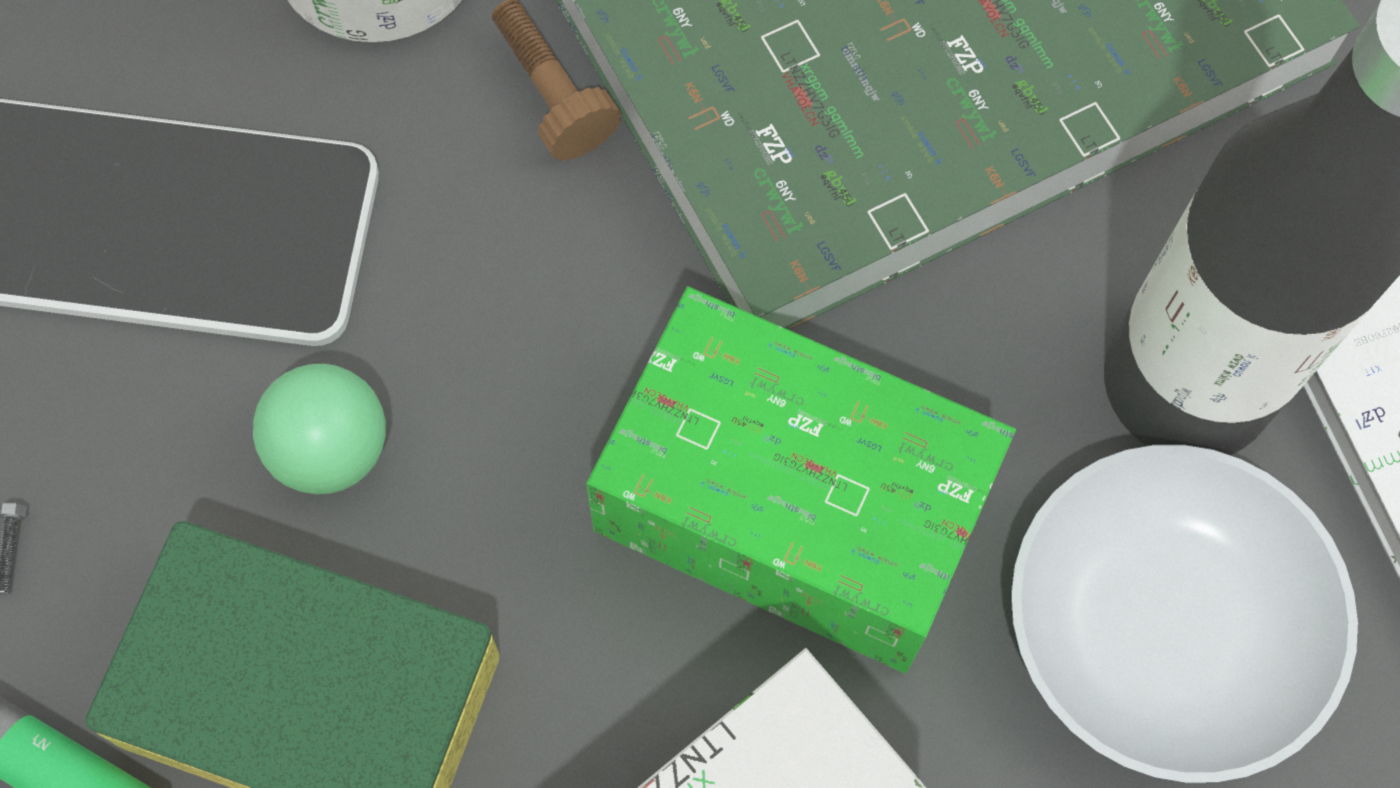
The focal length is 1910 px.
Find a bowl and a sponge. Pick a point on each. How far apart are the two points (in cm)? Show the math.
Bowl: at (1184, 613), depth ≈ 62.6 cm
Sponge: at (290, 673), depth ≈ 58.4 cm
Offset in the image plane ≈ 28.5 cm
Depth offset = 62.6 − 58.4 = 4.2 cm
Total distance = √(offset in the image plane² + depth offset²) = √(28.5² + 4.2²) = 28.8 cm
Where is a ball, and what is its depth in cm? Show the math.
Position in the image: (319, 429)
Opposite edges: (253, 429), (385, 429)
Size in pixels = 385 − 253 = 132 px
Actual size ≈ 4.2 cm
Distance from the camera = focal length × actual size / size in pixels = 1910 × 4.2 / 132 = 60.8 cm
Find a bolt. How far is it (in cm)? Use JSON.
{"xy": [568, 106], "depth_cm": 66.1}
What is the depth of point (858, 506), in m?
0.58
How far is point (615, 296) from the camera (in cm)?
66.8
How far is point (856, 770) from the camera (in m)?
0.53
